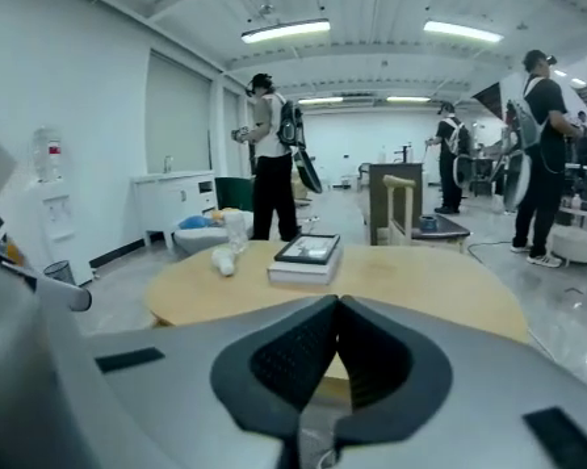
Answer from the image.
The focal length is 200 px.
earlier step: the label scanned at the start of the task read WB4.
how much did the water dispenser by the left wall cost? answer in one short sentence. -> i can't tell what the water dispenser cost from a photo.
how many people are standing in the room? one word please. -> three
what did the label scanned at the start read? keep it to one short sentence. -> the label read WB4.
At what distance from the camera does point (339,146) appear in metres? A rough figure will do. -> About 4.4 m from the camera.
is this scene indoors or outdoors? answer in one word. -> indoors
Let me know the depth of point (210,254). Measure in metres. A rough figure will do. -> Roughly 0.8 m.
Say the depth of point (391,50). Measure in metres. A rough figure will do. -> Somewhere near 2.1 m.
